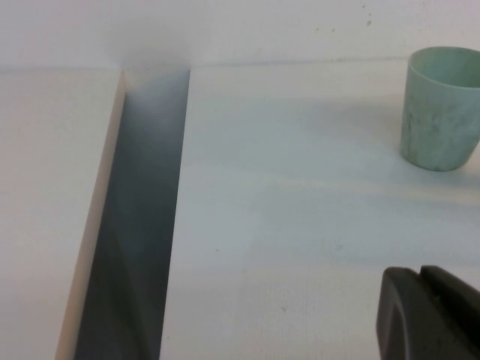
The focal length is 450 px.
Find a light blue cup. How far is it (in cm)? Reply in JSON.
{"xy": [440, 127], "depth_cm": 37.5}
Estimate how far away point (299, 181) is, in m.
0.41
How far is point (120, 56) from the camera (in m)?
0.59
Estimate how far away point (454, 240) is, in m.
0.35
